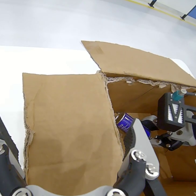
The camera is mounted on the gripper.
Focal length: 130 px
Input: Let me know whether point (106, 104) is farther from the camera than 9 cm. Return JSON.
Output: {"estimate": true}
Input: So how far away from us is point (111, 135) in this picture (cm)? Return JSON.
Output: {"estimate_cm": 16.5}
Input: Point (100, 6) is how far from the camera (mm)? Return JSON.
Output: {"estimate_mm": 2295}
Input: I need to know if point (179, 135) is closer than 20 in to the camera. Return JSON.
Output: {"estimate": true}
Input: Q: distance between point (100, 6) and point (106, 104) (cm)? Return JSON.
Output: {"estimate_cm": 260.4}
